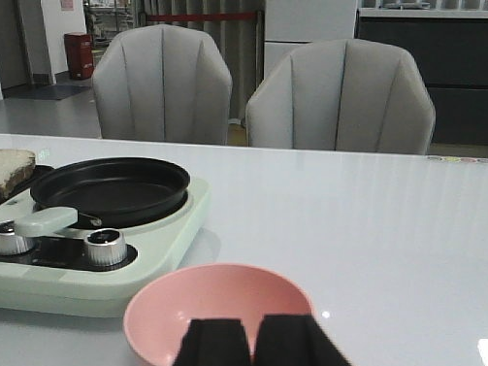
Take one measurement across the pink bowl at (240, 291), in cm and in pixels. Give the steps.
Real size ≈ 13.0 cm
Opposite edges: (128, 340), (292, 282)
Apparent size = √((292 − 128)² + (340 − 282)²) = 174 px
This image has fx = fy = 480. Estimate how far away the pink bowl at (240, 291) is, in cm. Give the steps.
Distance from the camera = focal length × real size ÷ apparent size = 480 × 13.0 ÷ 174 = 35.9 cm
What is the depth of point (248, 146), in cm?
126.8
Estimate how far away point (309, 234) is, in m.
0.575
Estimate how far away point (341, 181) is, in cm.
74.2
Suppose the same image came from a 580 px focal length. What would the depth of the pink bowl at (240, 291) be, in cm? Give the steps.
Distance from the camera = focal length × real size ÷ apparent size = 580 × 13.0 ÷ 174 = 43.3 cm
